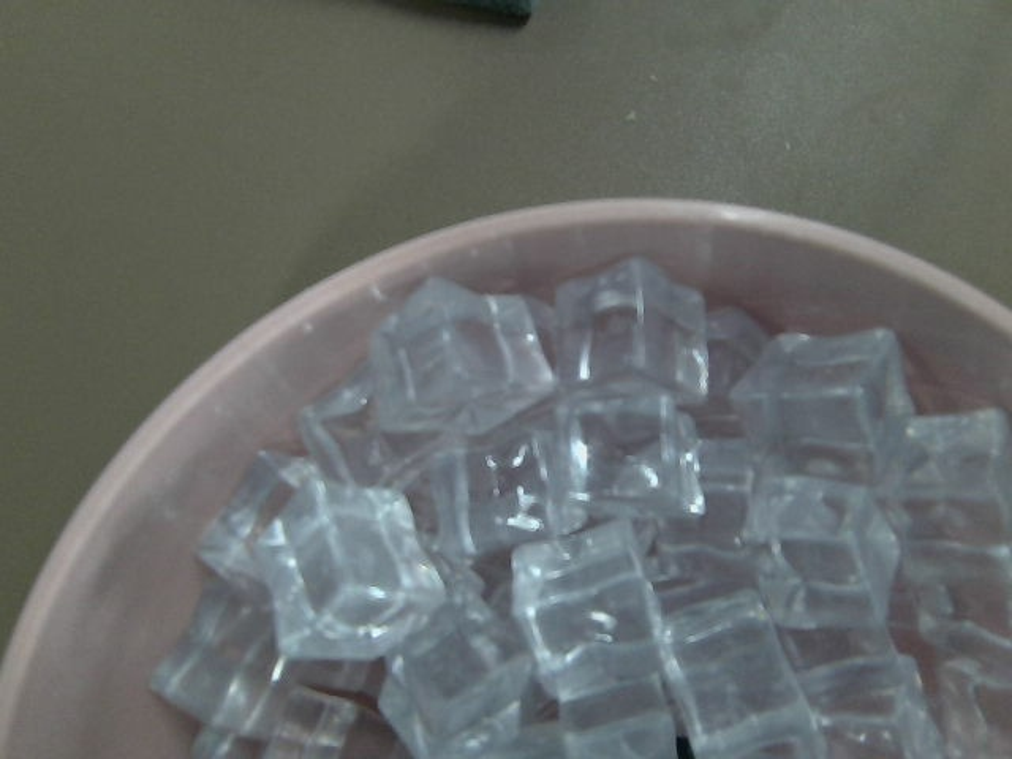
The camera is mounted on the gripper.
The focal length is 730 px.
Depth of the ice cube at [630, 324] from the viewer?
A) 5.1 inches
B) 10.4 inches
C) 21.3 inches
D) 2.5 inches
A

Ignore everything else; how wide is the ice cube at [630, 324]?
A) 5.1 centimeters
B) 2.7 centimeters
B

